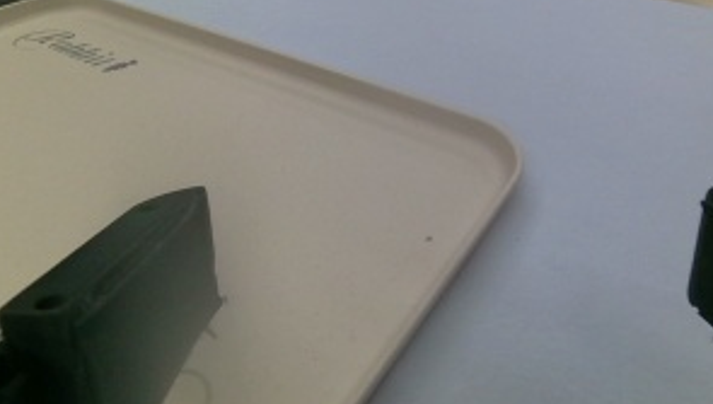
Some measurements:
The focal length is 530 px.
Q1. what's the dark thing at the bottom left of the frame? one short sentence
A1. It's a dark, angular gripper finger with a small hole in it.

Q2. distance from camera to the spot at column 682, row 81? No need to be exact.
A2. Around 28 cm.

Q3. What is the depth value of the cream rabbit tray at pixel column 136, row 127? No need to be exact.
A3. Around 28 cm.

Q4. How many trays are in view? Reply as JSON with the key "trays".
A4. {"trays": 1}

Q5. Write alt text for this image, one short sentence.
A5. Wrist camera view of a cream tray with rounded corners on a pale surface, with dark gripper fingers at the edges.

